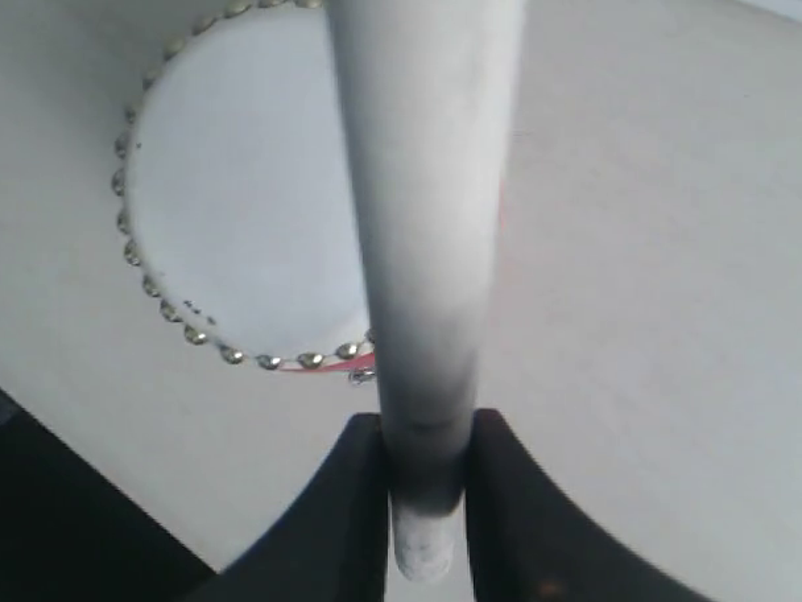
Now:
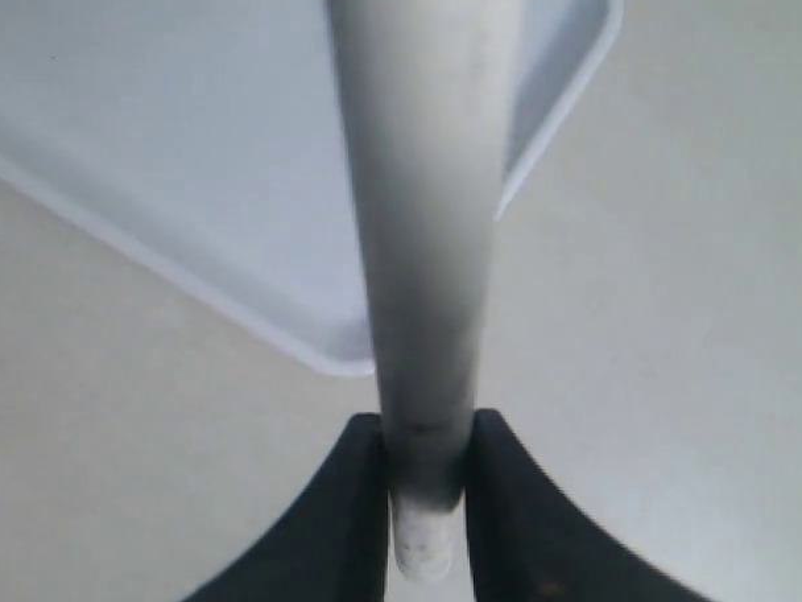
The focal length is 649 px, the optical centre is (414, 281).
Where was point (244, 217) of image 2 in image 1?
out of view
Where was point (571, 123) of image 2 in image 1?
out of view
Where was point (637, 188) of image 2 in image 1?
out of view
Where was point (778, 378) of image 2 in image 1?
out of view
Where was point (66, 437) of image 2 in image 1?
[584, 146]
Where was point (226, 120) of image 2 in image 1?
out of view
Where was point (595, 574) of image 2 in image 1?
on the gripper
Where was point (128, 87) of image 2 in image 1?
out of view
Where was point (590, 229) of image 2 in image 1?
out of view
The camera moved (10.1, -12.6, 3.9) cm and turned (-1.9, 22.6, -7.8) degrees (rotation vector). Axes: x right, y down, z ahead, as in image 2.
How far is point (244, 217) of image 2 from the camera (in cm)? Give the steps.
In image 1: out of view, so can't triangulate
Depth by eye ≈ 25.4 cm
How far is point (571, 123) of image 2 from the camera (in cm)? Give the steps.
In image 1: out of view, so can't triangulate
Depth by eye ≈ 26.9 cm
